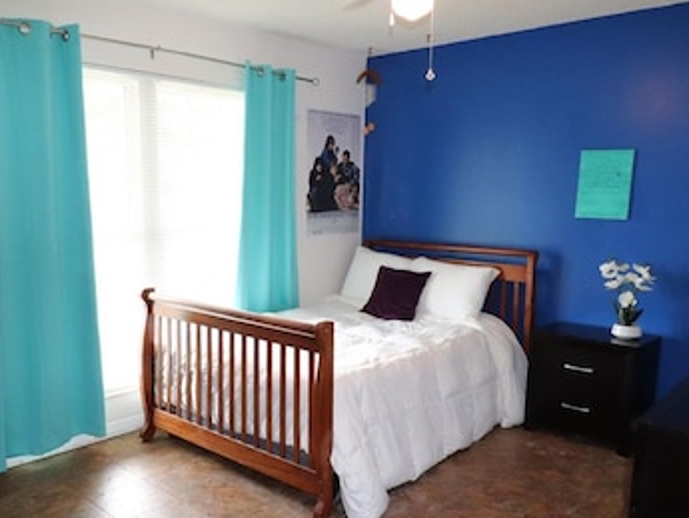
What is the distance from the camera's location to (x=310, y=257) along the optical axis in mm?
4425

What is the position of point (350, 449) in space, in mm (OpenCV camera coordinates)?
(21, 773, 2564)

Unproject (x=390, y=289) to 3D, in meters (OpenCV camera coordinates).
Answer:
(0.27, 0.19, 4.00)

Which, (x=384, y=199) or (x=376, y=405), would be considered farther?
(x=384, y=199)

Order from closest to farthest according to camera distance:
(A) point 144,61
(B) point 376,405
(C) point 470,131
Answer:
(B) point 376,405 → (A) point 144,61 → (C) point 470,131

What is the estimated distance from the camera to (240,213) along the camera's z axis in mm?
3880

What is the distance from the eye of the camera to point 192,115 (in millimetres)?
3686

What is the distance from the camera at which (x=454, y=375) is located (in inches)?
129

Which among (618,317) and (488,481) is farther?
(618,317)

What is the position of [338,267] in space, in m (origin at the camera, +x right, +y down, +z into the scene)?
(-0.05, 0.07, 4.66)

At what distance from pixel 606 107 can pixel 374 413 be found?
2.22m

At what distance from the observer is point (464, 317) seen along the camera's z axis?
3.83 m

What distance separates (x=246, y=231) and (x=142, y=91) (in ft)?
3.19

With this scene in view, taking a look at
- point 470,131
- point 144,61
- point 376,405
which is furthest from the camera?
point 470,131

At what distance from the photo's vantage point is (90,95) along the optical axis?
10.6ft

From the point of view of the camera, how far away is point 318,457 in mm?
2552

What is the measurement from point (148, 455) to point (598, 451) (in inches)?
92.1

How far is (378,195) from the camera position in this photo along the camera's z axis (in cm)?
472

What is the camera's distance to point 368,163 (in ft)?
15.6

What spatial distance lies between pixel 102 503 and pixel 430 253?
2643mm

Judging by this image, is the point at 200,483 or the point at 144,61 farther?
the point at 144,61

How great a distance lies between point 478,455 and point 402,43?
8.57 ft

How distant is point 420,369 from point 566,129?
176 cm
